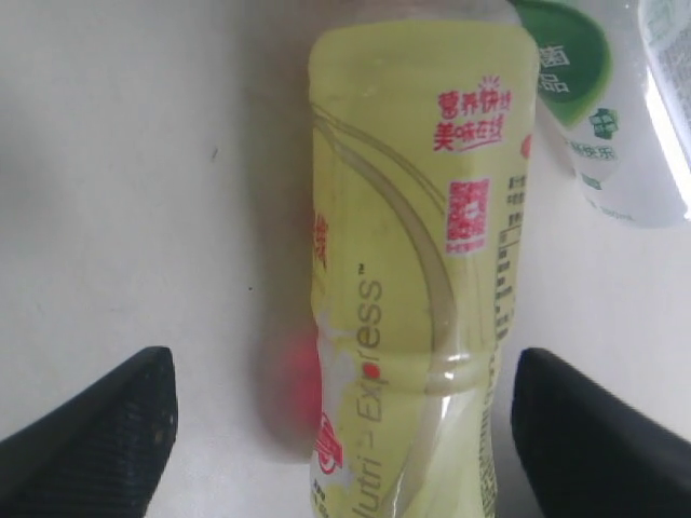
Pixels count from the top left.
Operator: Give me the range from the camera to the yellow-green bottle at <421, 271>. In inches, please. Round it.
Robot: 6 in
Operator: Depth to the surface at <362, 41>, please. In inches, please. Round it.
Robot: 5 in
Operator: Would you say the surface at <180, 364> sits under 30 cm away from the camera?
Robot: yep
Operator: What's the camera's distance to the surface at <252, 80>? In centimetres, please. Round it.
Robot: 16 cm
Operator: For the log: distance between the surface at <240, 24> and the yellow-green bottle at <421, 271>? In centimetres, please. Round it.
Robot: 9 cm
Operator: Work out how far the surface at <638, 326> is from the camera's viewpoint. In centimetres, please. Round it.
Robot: 34 cm
